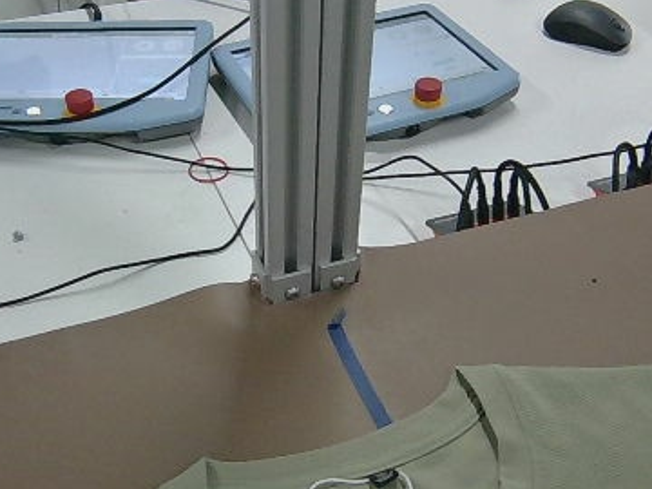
- Taking the point at (341,383) as the reference, how far behind it is the point at (185,58) in depth?
- 46.3 centimetres
